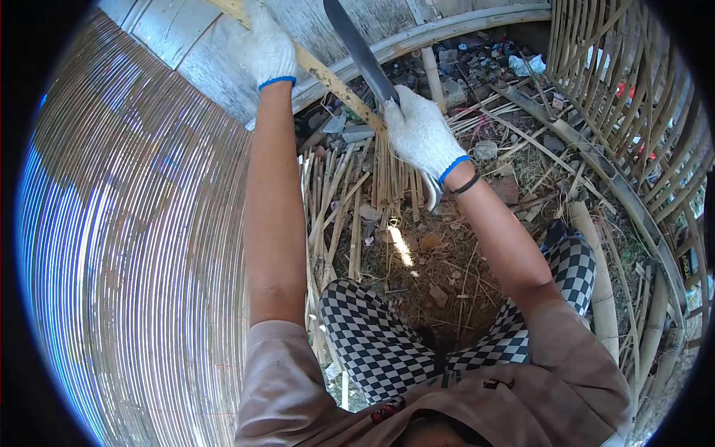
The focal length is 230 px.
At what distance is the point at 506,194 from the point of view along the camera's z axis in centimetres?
71.8

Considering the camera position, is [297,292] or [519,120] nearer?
[297,292]

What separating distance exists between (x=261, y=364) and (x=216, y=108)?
0.941m

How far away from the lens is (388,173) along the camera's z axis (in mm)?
954

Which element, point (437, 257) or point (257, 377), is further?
point (437, 257)

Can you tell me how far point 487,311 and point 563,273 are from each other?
0.406 meters

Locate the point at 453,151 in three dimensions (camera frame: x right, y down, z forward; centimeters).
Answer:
(9.9, -8.5, 25.8)

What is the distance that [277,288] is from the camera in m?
0.247

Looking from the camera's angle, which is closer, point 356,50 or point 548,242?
point 356,50

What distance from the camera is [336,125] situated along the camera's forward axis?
1401 mm

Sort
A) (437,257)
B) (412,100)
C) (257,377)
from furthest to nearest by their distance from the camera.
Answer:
(437,257) > (412,100) > (257,377)

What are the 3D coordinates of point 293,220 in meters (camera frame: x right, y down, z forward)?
(-0.095, -0.001, 0.266)

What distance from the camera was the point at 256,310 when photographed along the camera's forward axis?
24.0cm

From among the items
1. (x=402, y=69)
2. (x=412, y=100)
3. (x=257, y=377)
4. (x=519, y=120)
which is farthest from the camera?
(x=402, y=69)

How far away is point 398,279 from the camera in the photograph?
81.3 cm

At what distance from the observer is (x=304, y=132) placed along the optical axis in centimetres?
163.7

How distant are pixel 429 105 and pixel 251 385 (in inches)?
15.42

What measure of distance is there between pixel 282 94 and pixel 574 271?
1.709 feet

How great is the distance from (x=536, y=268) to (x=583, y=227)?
0.530 meters

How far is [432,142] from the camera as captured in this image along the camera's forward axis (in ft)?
0.840

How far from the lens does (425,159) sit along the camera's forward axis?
0.265m

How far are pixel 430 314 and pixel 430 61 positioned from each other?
1.056 meters

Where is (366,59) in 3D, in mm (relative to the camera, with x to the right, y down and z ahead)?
(-8, -235, 272)
